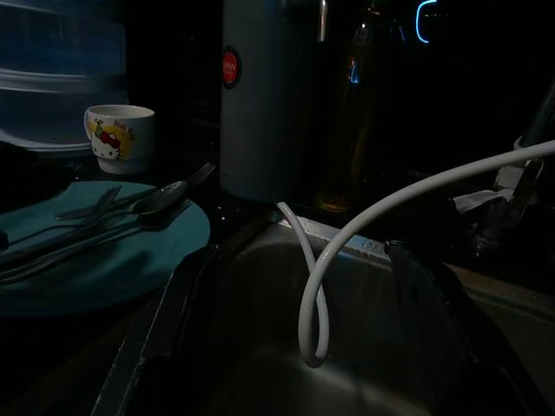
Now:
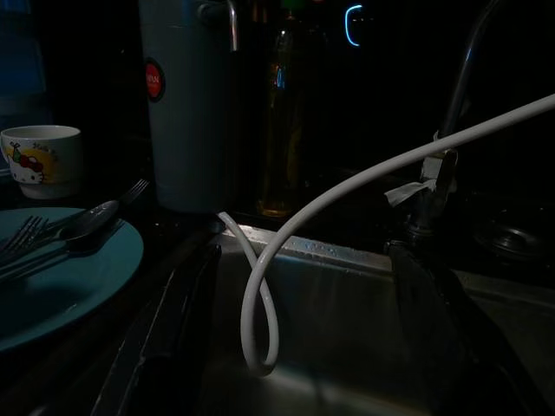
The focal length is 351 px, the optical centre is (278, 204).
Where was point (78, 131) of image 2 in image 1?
[153, 112]
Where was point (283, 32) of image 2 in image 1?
[363, 25]
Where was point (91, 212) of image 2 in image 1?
[162, 190]
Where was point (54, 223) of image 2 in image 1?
[127, 197]
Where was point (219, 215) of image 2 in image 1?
[278, 205]
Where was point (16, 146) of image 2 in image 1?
[99, 122]
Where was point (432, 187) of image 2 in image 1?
[508, 197]
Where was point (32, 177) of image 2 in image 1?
[110, 152]
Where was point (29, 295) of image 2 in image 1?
[106, 261]
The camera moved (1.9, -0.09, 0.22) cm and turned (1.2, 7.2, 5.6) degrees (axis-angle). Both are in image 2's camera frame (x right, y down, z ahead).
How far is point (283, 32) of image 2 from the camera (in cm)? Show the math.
In image 1: (363, 25)
Lens distortion: small
Without the rotation = (363, 25) rotated by (-1.2, -7.2, -5.6) degrees = (300, 32)
Parallax in x = 300 − 283 = 17 px
Pixels from centre = 300 − 278 = 22 px
Depth = (focal length × move right − pixels from centre × move ahead) ÷ parallax = (351 × 1.9 − 22 × 0.22) ÷ 17 = (666.9 − 4.84) ÷ 17 = 662.06 ÷ 17 = 38.9 cm
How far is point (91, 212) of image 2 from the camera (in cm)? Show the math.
In image 1: (162, 190)
Lens distortion: small
Without the rotation = (162, 190) rotated by (-1.2, -7.2, -5.6) degrees = (110, 211)
Parallax in x = 110 − 91 = 19 px
Pixels from centre = 110 − 278 = -168 px
Depth = (focal length × move right − pixels from centre × move ahead) ÷ parallax = (351 × 1.9 − (-168) × 0.22) ÷ 19 = (666.9 − (-36.96)) ÷ 19 = 703.86 ÷ 19 = 37.0 cm
